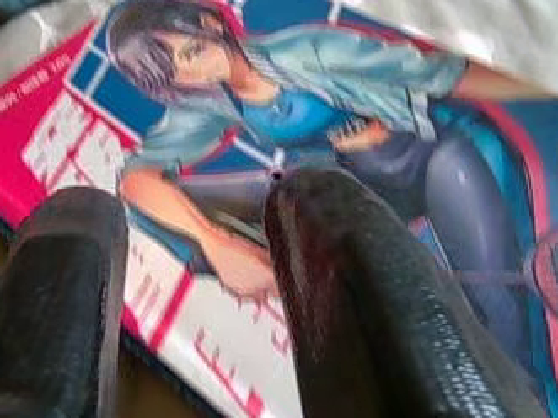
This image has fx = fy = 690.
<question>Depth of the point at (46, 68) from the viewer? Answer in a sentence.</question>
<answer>The estimated depth of the point at (46, 68) from the camera is 9.2 in.</answer>
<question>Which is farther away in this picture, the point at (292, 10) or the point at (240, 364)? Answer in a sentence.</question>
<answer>Of the point at (292, 10) and the point at (240, 364), the one sitting further away is the point at (292, 10).</answer>
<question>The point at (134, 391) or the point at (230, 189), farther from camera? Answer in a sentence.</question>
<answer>Measured from the camera, the farther of the point at (134, 391) and the point at (230, 189) is the point at (230, 189).</answer>
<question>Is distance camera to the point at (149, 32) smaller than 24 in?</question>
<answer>yep</answer>
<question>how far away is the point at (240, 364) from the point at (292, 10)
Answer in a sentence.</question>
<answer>The point at (240, 364) lies at a distance from the point at (292, 10) of about 5.6 in.</answer>
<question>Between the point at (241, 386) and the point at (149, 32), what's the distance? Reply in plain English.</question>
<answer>Straight-line distance, the point at (241, 386) to the point at (149, 32): 5.6 in.</answer>
